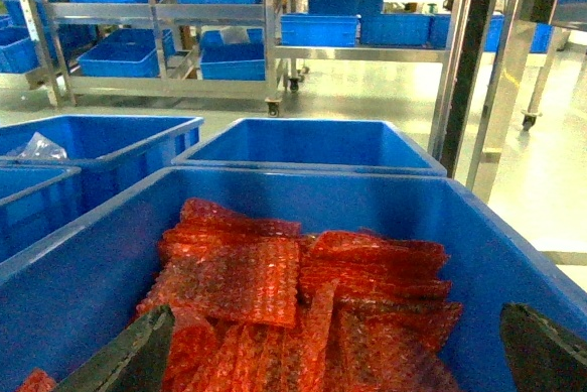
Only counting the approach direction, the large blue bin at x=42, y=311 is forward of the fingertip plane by 0.12m.
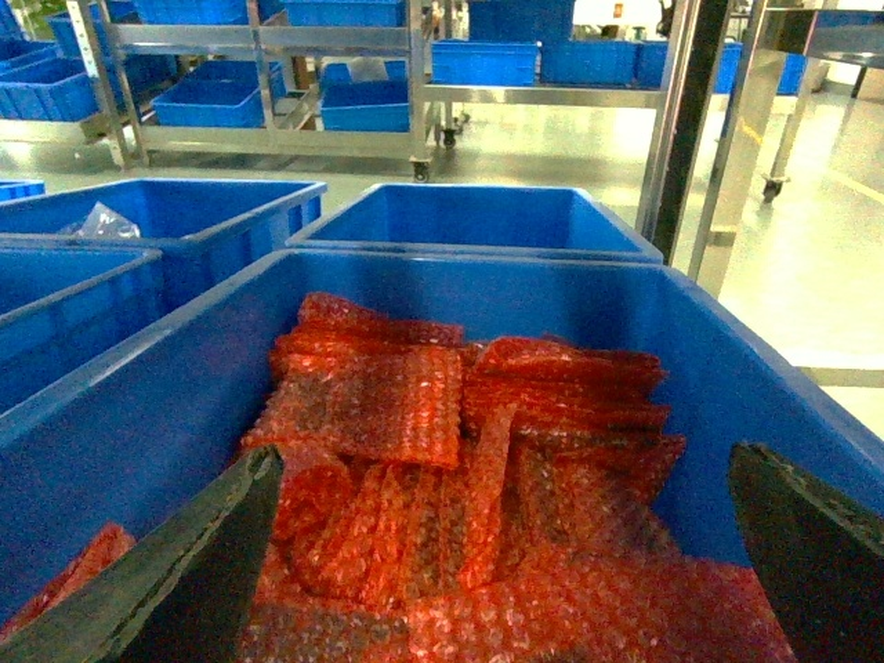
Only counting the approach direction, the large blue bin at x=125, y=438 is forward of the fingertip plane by 0.13m.
